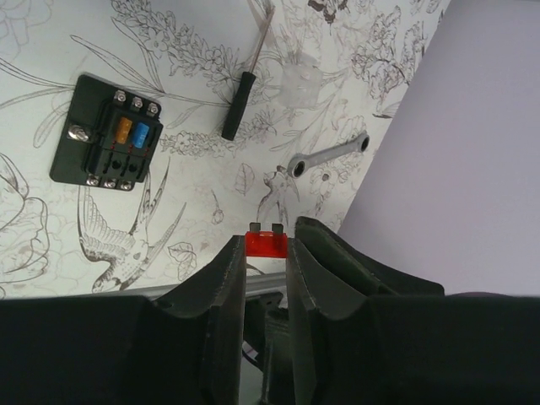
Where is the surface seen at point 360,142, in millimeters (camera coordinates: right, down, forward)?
(170, -116, 621)

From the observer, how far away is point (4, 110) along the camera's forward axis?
21.9 cm

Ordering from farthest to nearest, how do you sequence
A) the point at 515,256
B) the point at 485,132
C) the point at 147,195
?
the point at 485,132 > the point at 515,256 > the point at 147,195

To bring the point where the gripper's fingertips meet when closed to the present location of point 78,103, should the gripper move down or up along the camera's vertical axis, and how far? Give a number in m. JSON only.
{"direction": "up", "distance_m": 0.093}

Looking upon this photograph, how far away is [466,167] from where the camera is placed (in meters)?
0.63

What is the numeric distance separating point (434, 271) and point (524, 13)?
1.627ft

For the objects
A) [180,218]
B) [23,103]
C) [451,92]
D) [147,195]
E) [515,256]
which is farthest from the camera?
[451,92]

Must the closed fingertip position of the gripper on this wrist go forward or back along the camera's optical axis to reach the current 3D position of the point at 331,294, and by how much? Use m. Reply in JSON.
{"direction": "back", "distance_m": 0.068}

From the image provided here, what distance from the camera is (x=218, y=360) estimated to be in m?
0.08

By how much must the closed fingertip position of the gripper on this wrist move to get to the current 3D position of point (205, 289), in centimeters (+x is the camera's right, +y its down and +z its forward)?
(-1.1, 0.4, -6.4)

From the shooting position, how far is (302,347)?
9.0cm

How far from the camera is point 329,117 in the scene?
1.699 feet

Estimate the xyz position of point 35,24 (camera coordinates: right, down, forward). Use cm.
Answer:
(-15.2, -11.6, 21.1)

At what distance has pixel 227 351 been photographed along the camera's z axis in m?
0.09

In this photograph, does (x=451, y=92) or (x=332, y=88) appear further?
(x=451, y=92)

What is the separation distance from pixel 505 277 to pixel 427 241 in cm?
14.3

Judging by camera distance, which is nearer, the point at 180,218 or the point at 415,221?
the point at 180,218

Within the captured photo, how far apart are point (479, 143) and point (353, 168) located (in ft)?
0.78

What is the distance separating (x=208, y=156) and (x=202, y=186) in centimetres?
3.6

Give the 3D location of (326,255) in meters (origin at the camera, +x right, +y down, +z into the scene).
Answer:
(0.034, 0.031, 0.196)

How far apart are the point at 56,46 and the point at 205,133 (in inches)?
6.02

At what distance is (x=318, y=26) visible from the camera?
0.41 metres

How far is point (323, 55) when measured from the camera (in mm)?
440

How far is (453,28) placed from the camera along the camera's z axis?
2.170ft

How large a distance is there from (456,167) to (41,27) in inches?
26.37

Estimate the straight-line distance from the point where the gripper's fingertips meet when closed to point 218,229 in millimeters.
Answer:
295

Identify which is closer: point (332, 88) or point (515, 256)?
point (332, 88)
